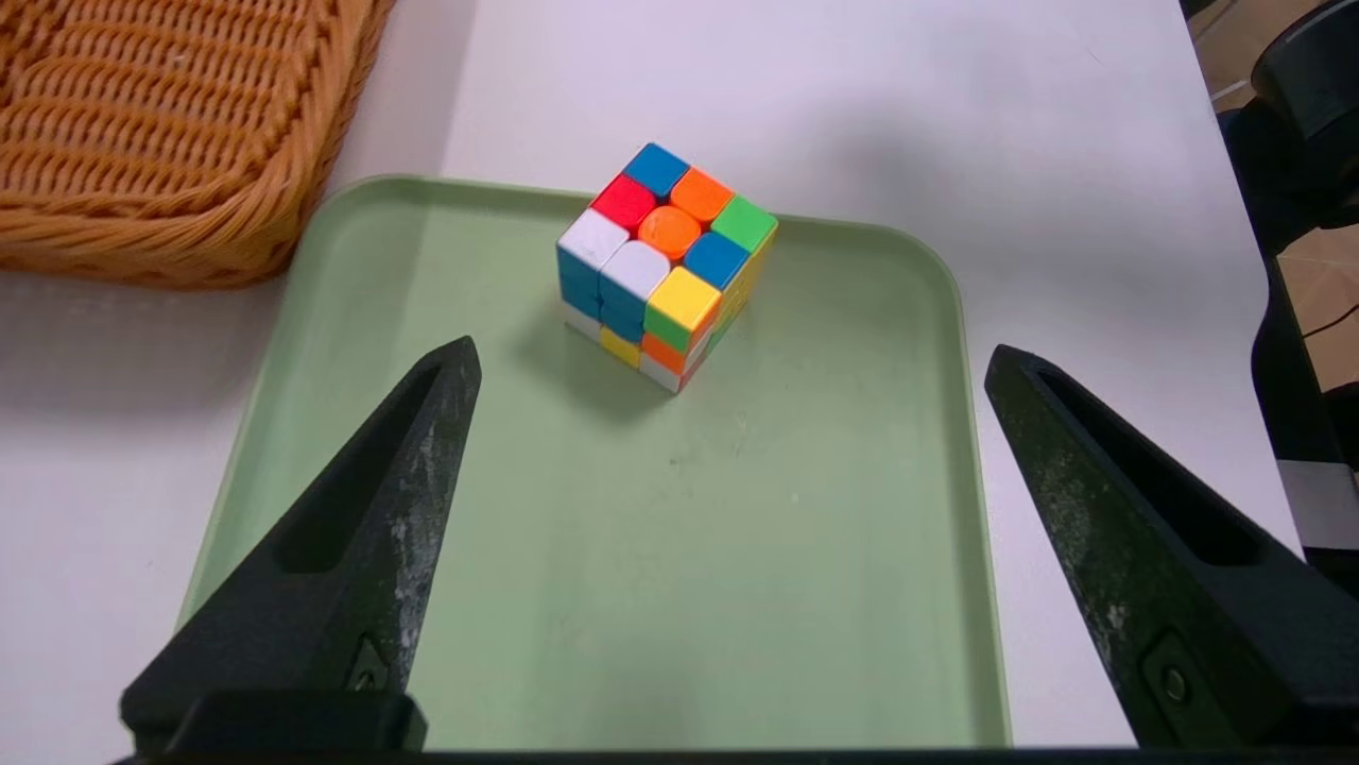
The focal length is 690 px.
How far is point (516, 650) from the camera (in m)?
0.229
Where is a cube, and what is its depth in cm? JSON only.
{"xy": [663, 245], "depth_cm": 22.9}
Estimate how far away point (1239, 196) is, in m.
0.341
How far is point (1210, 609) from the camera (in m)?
0.070
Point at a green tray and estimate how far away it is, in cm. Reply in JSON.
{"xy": [715, 577], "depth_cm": 24.4}
